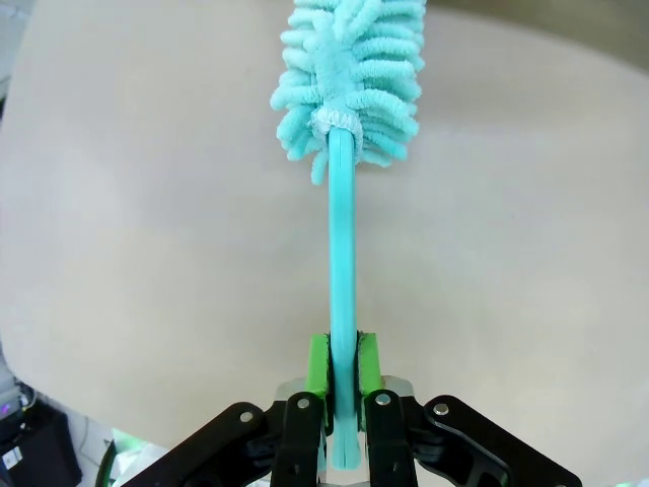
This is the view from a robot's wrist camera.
Determine whether point <401, 227> is located at a distance greater than 0.12 meters from the camera. -> yes
Compute the depth of point <412, 344> in camera coordinates. In m, please. Digits only. -> 0.259
In this photo, does point <451, 242> lie less than 0.5 meters from the point the shot was taken from? -> yes
The teal fluffy duster located at <350, 71> to point <451, 242>, how far, in m? Digits only. -> 0.155
